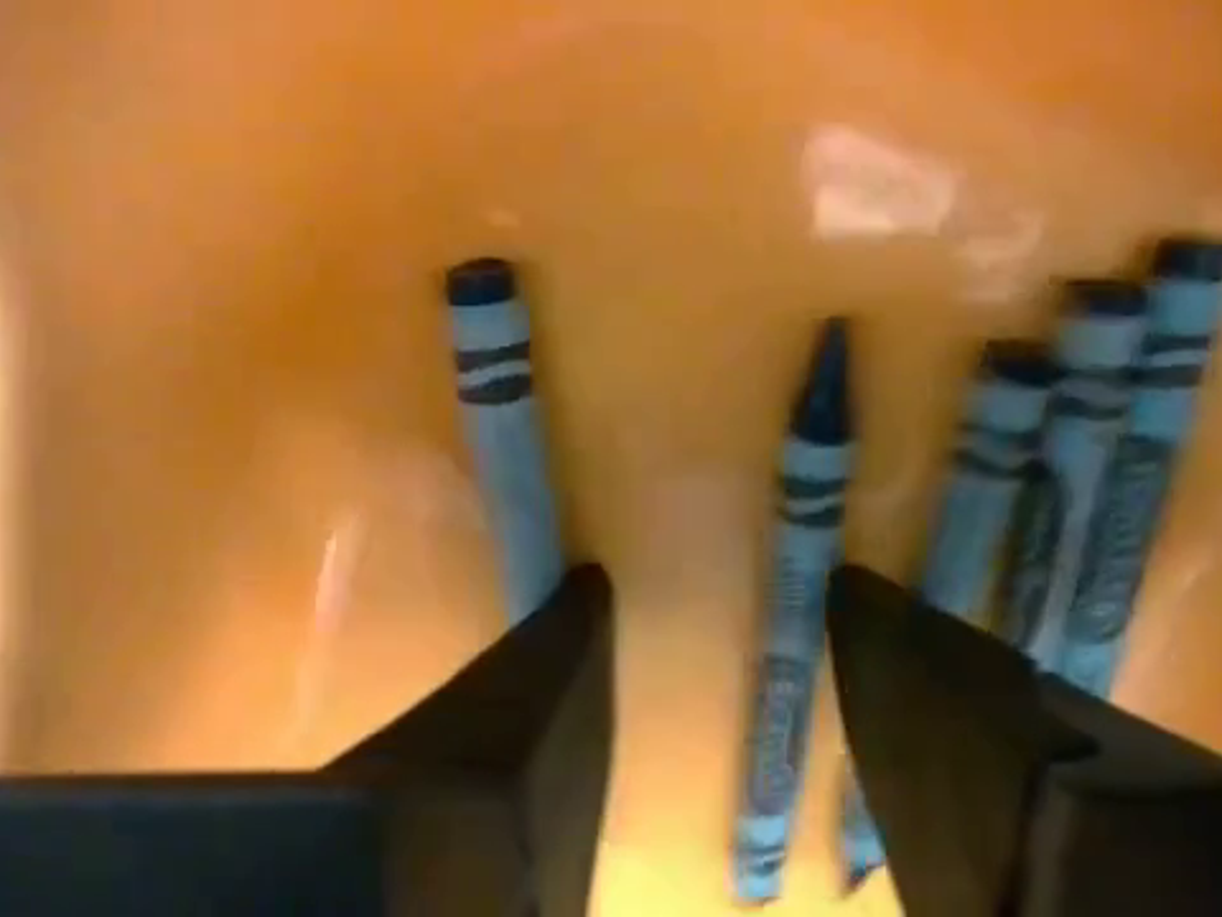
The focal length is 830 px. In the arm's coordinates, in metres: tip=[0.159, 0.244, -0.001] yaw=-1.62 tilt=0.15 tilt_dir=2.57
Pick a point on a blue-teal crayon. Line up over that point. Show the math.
Blue-teal crayon: at (1103, 327)
Going straight down, the gripper lands at: (736, 591)
Gap right in the image ~ 0.038 m
Gap up in the image ~ 0.038 m
Image right, in the arm's axes = (cos(yaw), sin(yaw)) = (cos(-1.62), sin(-1.62)) = (-0.049, -0.999)
Image up, in the arm's axes = (-sin(yaw), cos(yaw)) = (0.999, -0.049)
Move = gap right * image right + gap up * image up = 0.038 * (-0.049, -0.999) + 0.038 * (0.999, -0.049) = (0.036, -0.040) m
New position = tip + move = (0.159, 0.244) + (0.036, -0.040) = (0.195, 0.204) m
Distance to move = sqrt(0.036**2 + (-0.040)**2) = 0.054 m
Already lined up (within 0.02 m)? 0.054 >= 0.02, so no
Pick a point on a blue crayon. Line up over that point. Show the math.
Blue crayon: at (1192, 266)
Going straight down, the gripper lands at: (736, 591)
Gap right in the image ~ 0.047 m
Gap up in the image ~ 0.044 m
Image right, in the arm's axes = (cos(yaw), sin(yaw)) = (cos(-1.62), sin(-1.62)) = (-0.049, -0.999)
Image up, in the arm's axes = (-sin(yaw), cos(yaw)) = (0.999, -0.049)
Move = gap right * image right + gap up * image up = 0.047 * (-0.049, -0.999) + 0.044 * (0.999, -0.049) = (0.042, -0.049) m
New position = tip + move = (0.159, 0.244) + (0.042, -0.049) = (0.201, 0.195) m
Distance to move = sqrt(0.042**2 + (-0.049)**2) = 0.065 m
Already lined up (within 0.02 m)? 0.065 >= 0.02, so no
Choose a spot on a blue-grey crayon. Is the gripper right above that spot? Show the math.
Blue-grey crayon: at (479, 281)
Going straight down, the gripper lands at: (736, 591)
Gap right in the image ~ -0.031 m
Gap up in the image ~ 0.042 m
Image right, in the arm's axes = (cos(yaw), sin(yaw)) = (cos(-1.62), sin(-1.62)) = (-0.049, -0.999)
Image up, in the arm's axes = (-sin(yaw), cos(yaw)) = (0.999, -0.049)
Move = gap right * image right + gap up * image up = -0.031 * (-0.049, -0.999) + 0.042 * (0.999, -0.049) = (0.043, 0.029) m
New position = tip + move = (0.159, 0.244) + (0.043, 0.029) = (0.202, 0.273) m
Distance to move = sqrt(0.043**2 + 0.029**2) = 0.052 m
Lined up (within 0.02 m)? 0.052 >= 0.02, so no
